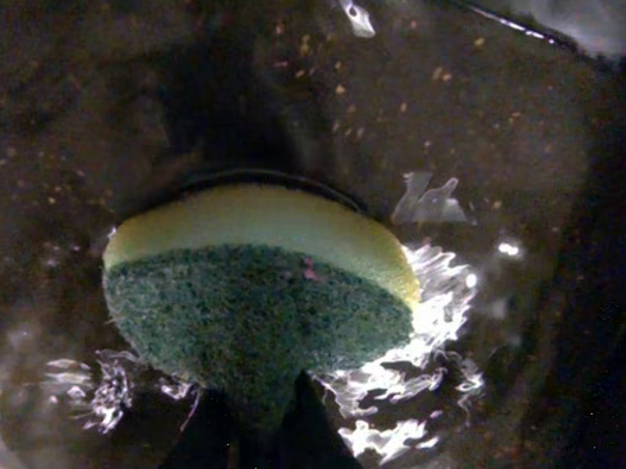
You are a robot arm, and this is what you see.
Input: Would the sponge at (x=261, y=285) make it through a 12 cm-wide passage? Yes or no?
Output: Yes.
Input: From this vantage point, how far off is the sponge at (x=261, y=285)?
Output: Approx. 7.8 cm.
